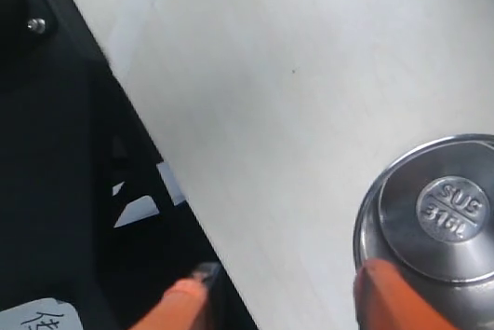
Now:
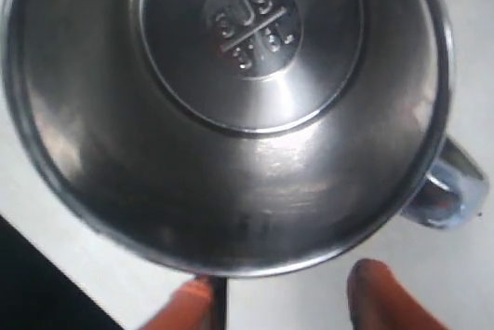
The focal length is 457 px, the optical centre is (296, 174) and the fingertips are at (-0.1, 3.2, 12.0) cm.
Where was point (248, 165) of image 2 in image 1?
[454, 305]
